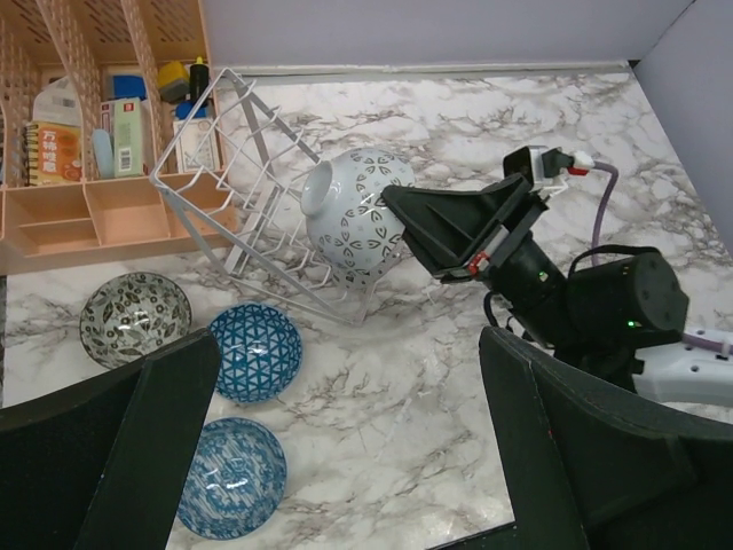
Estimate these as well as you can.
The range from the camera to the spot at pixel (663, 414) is 8 centimetres.
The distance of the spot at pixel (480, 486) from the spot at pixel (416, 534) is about 10 centimetres.
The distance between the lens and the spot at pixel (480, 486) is 57 centimetres.
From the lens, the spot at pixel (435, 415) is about 59 centimetres away.
